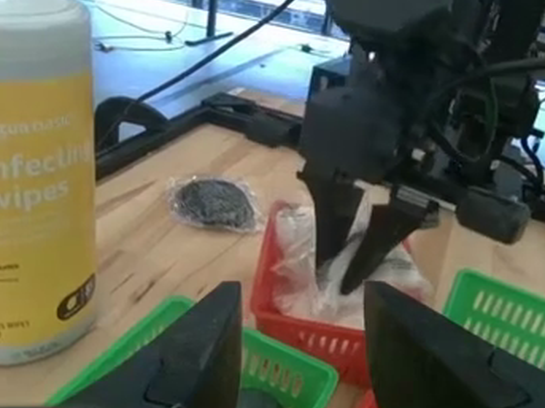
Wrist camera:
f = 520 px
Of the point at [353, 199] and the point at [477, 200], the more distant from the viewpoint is the point at [353, 199].
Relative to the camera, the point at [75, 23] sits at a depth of 25 centimetres.
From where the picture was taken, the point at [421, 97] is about 28 centimetres away.
